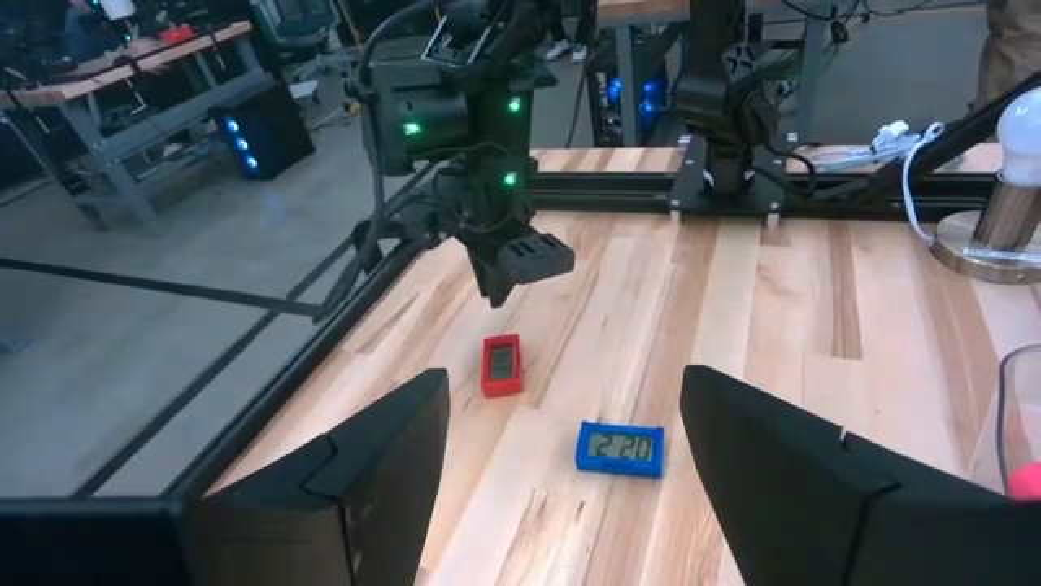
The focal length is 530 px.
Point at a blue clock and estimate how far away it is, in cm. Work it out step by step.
Pixel: (620, 448)
Edges: (578, 446), (662, 452)
Span in pixels = sqrt((662 - 578)**2 + (452 - 446)**2) = 84 px
Actual span ~ 6.2 cm
Distance = focal length * actual span / span in pixels = 530 * 6.2 / 84 = 39.1 cm
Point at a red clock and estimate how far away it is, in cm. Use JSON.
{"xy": [500, 365], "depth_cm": 48.8}
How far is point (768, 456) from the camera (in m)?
0.075
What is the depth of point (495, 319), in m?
0.561
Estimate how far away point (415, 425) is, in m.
0.081
